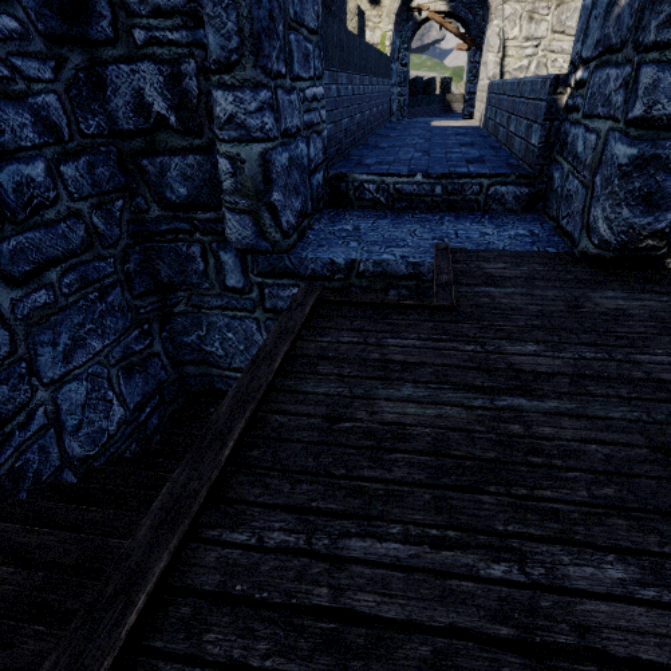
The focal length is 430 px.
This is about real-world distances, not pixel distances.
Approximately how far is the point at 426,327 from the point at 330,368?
813 mm

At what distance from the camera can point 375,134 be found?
1048cm

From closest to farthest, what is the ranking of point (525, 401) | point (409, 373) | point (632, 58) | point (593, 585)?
point (593, 585), point (525, 401), point (409, 373), point (632, 58)

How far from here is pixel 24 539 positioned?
8.17ft

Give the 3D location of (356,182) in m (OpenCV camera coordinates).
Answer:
(0.30, -2.00, 5.82)

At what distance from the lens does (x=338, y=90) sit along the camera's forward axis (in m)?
6.42

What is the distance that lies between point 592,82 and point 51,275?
5.08 metres

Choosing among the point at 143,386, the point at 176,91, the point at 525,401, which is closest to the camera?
the point at 525,401

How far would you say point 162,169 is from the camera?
14.0 feet

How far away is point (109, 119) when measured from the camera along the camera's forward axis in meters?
4.04

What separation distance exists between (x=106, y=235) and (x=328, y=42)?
12.3ft

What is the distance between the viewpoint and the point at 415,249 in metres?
4.47

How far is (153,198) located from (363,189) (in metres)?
2.67

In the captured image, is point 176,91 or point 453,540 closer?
point 453,540

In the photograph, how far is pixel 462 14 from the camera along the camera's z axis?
19074mm

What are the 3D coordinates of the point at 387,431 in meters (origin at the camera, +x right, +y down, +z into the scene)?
(0.26, 0.47, 2.02)

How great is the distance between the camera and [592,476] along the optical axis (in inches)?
67.9

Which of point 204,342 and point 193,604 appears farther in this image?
point 204,342

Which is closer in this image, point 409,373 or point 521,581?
point 521,581

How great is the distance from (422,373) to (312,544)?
4.04ft

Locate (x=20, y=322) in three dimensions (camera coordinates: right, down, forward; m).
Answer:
(-2.36, -0.09, 3.35)

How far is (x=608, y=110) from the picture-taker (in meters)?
3.63

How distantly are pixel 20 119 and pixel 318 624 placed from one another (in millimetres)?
3896
